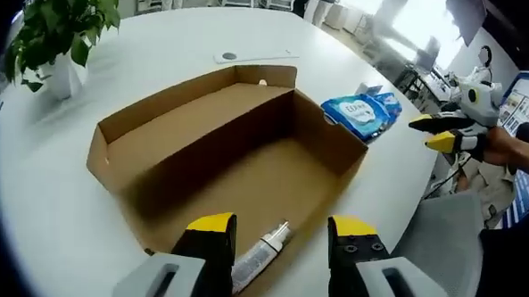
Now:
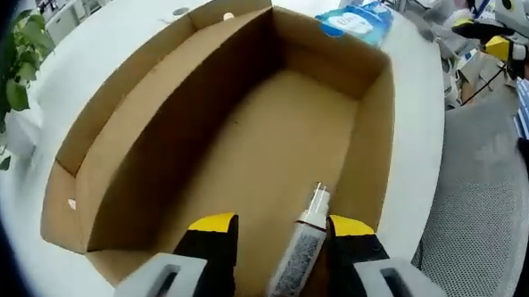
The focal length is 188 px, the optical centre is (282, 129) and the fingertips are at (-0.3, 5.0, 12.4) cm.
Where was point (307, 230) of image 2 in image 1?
[265, 246]
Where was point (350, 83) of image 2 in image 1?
[335, 161]
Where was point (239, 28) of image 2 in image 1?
[267, 100]
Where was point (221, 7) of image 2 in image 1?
[260, 74]
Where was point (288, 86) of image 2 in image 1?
[290, 150]
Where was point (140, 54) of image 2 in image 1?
[193, 83]
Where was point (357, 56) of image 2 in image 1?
[343, 143]
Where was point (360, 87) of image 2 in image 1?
[343, 166]
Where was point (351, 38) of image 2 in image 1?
[342, 129]
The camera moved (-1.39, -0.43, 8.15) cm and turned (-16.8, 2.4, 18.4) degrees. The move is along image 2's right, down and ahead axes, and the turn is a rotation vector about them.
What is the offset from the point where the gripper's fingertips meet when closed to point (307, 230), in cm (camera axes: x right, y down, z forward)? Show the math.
In image 1: (265, 246)
Lens distortion: too large to triangulate
Depth ≈ 13.6 cm
Right of the camera ≈ 2.0 cm
Down from the camera ≈ 8.1 cm
From the fingertips = (right, down, depth) - fingertips = (2.0, 8.1, 13.6) - (-0.3, 5.0, 12.4) = (2.3, 3.1, 1.2) cm
Between the fingers? no
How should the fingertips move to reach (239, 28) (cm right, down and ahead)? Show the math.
In image 1: (267, 100)
Lens distortion: too large to triangulate
Depth ≈ 16.1 cm
Right of the camera ≈ -4.2 cm
Down from the camera ≈ -9.9 cm
From the fingertips = (right, down, depth) - fingertips = (-4.2, -9.9, 16.1) - (-0.3, 5.0, 12.4) = (-3.9, -14.9, 3.7) cm
Between the fingers? no
